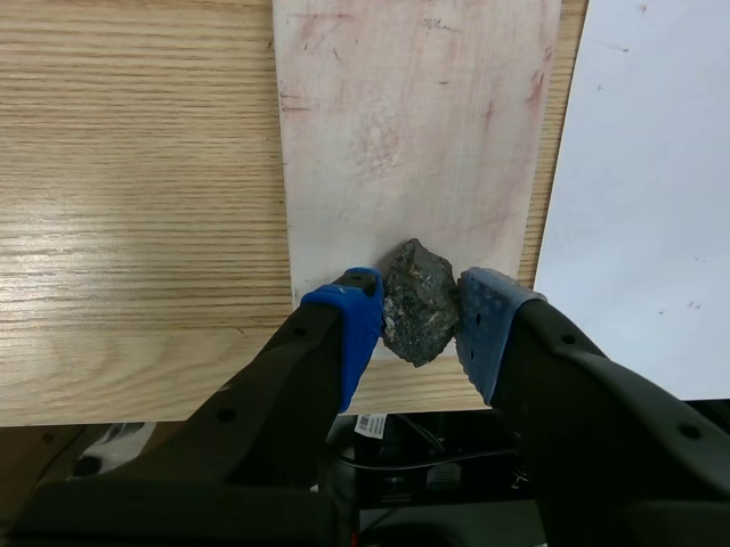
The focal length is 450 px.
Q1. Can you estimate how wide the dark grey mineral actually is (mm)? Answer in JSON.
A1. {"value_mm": 21}

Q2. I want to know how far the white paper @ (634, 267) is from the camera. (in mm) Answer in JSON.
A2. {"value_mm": 137}

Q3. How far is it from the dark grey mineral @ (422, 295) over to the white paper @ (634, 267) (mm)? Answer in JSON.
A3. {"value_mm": 68}

